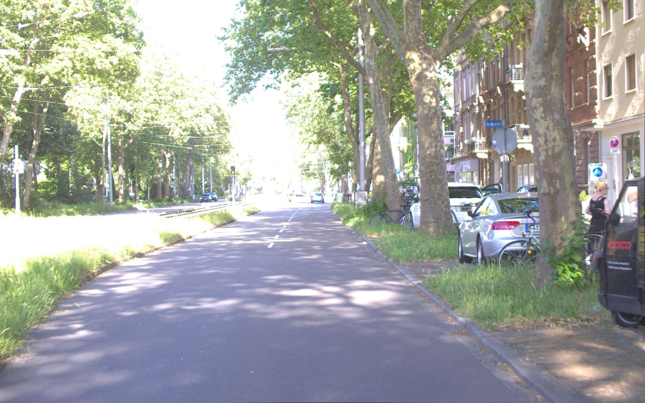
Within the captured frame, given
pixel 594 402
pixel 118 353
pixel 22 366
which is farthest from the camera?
pixel 118 353

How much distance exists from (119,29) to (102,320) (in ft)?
198

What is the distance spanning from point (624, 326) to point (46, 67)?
60886mm

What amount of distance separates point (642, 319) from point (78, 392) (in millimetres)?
5795

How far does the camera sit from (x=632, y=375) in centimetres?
868

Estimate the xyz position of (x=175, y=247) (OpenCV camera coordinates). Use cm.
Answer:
(-379, 129, 3010)

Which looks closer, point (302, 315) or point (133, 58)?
point (302, 315)

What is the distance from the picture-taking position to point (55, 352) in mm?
10637

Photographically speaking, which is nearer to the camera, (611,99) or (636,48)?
(636,48)

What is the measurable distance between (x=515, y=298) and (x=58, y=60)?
2394 inches

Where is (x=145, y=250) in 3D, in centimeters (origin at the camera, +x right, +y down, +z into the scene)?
(-404, 122, 2654)

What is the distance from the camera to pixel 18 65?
64377mm

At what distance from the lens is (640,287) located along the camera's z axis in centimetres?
1089

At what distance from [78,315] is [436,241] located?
43.3ft

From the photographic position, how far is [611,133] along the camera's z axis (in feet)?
172

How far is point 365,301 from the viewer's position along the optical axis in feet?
51.3

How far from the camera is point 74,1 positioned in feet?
219

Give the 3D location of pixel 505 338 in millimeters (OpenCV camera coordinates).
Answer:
(1795, 1363, 11186)

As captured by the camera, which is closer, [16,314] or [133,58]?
[16,314]

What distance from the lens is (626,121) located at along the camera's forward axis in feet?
156

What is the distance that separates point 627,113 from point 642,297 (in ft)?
133

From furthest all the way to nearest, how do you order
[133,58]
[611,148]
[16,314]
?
1. [133,58]
2. [611,148]
3. [16,314]

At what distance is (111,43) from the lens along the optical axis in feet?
222
